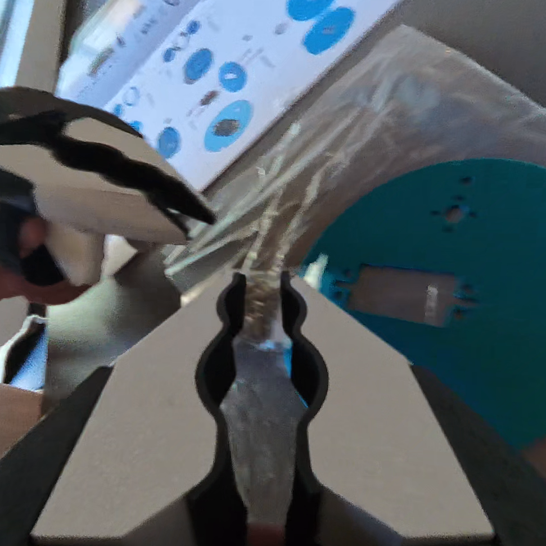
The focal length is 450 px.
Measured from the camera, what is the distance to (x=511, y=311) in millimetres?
148

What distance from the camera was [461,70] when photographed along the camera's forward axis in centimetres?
20.8

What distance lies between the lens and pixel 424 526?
0.201ft

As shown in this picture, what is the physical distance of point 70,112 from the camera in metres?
0.251

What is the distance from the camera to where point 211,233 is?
260 mm

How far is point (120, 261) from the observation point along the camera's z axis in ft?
0.991

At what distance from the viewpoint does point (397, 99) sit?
0.224 meters

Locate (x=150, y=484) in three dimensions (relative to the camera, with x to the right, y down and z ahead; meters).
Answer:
(-0.019, 0.034, 0.067)

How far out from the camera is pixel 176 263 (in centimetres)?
26.5

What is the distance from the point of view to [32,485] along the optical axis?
2.63 inches

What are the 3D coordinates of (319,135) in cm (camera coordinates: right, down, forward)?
(2.4, -6.9, 24.7)

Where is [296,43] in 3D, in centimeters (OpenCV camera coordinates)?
(1.4, -14.0, 30.2)
